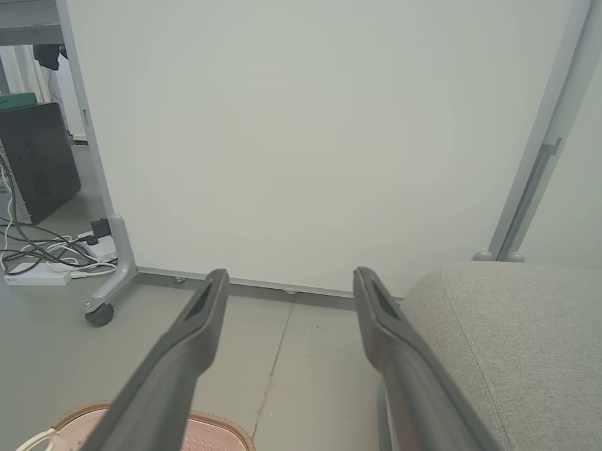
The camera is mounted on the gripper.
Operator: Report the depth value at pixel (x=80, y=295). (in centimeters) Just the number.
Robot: 82.1
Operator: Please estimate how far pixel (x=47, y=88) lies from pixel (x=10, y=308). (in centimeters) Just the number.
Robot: 145.5
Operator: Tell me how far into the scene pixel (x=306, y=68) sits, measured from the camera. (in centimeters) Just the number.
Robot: 58.1
